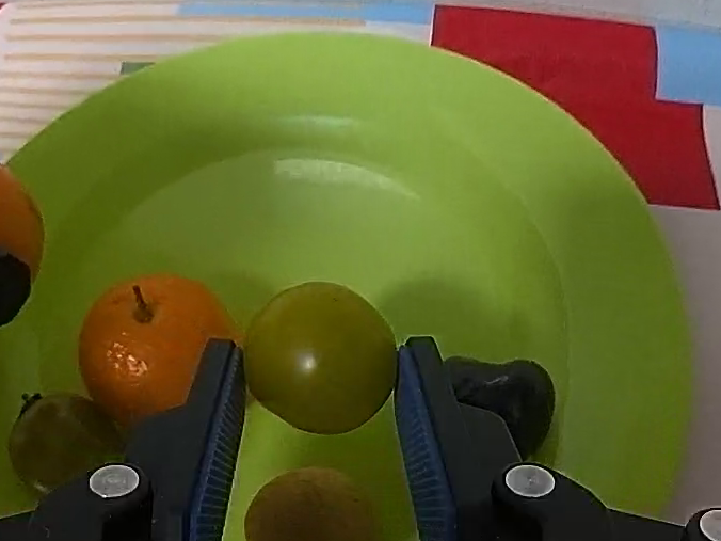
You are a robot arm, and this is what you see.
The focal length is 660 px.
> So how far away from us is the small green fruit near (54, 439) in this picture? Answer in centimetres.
About 13.6 centimetres.
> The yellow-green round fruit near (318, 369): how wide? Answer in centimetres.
About 2.8 centimetres.
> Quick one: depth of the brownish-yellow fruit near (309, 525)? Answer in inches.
About 4.7 inches.
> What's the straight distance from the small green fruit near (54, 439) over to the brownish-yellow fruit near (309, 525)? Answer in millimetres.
About 63 millimetres.
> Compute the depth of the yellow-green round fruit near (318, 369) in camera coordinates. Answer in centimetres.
About 10.9 centimetres.
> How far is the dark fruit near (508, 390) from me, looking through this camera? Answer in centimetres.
About 13.1 centimetres.
